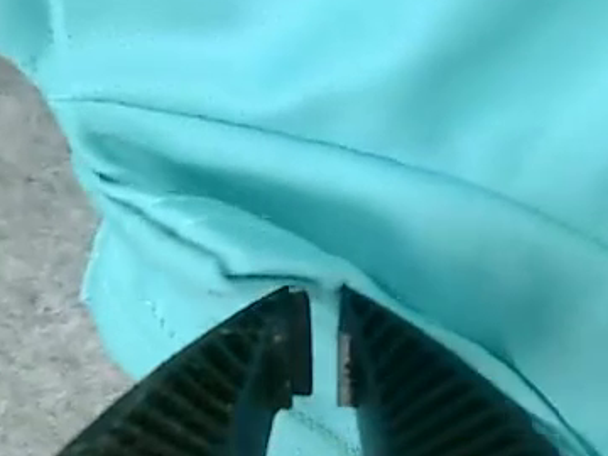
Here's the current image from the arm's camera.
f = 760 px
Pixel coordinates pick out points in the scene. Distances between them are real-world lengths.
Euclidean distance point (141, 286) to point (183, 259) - 1.4 centimeters
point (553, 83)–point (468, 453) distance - 6.3 centimeters
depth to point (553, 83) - 12.3 centimeters
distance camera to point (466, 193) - 13.2 centimeters
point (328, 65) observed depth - 12.4 centimeters
